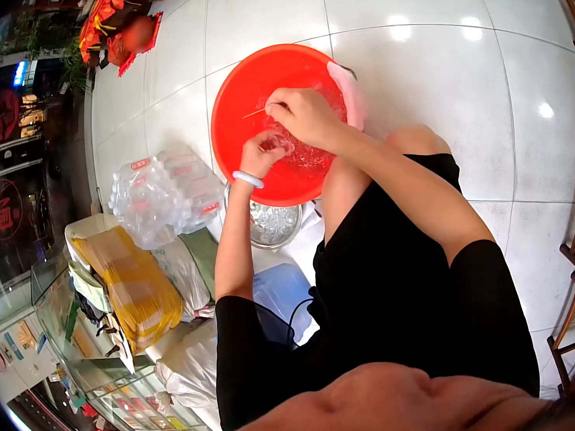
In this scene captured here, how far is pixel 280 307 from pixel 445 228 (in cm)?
59.3

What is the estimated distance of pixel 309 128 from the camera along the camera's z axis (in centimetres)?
26.4

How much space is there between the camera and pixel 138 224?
680 mm

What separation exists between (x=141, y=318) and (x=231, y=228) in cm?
57.5

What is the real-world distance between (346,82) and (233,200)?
0.297m

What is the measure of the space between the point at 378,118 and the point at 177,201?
741 millimetres

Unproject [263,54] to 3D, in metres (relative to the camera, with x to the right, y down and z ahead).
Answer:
(-0.058, -0.343, 0.425)

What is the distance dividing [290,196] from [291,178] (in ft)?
0.208

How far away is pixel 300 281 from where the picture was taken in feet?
2.795

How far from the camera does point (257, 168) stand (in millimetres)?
406

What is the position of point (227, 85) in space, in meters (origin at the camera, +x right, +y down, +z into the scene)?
(-0.148, -0.306, 0.493)

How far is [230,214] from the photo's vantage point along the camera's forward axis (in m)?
0.410

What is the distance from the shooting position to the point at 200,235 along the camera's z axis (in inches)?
42.52

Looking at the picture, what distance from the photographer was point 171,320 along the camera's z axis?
803 millimetres

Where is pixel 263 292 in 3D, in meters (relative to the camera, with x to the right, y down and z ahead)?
(-0.084, 0.259, 0.776)

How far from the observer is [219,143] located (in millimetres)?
560

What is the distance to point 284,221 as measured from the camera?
866mm

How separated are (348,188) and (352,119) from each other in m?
0.146
